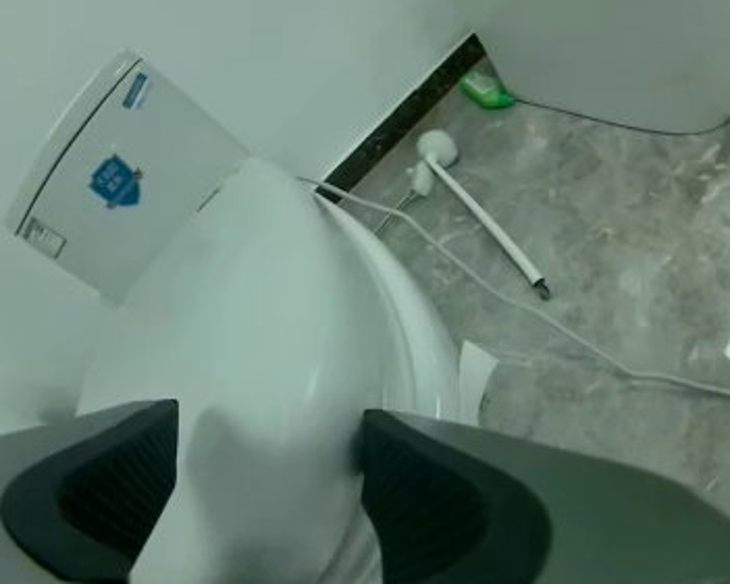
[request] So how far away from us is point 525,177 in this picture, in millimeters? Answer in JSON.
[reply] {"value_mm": 667}
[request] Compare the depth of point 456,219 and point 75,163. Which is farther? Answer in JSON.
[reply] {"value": "point 456,219"}
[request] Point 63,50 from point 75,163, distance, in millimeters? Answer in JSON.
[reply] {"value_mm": 499}
